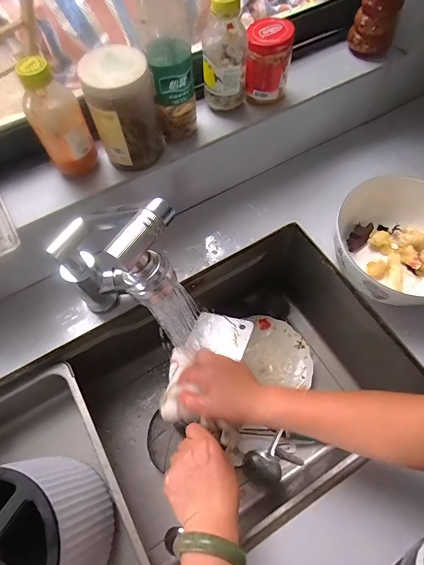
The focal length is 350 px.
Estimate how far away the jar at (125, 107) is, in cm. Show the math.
Edges: (105, 45), (142, 170)
Physical size ≈ 17.1 cm
Size in pixels = √((142 − 105)² + (170 − 45)²) = 130 px
Distance from the camera = focal length × physical size ÷ size in pixels = 350 × 17.1 ÷ 130 = 46.0 cm
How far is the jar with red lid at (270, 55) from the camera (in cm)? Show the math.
Edges: (271, 17), (268, 103)
Physical size ≈ 12.9 cm
Size in pixels = √((271 − 268)² + (103 − 17)²) = 86 px
Distance from the camera = focal length × physical size ÷ size in pixels = 350 × 12.9 ÷ 86 = 52.5 cm
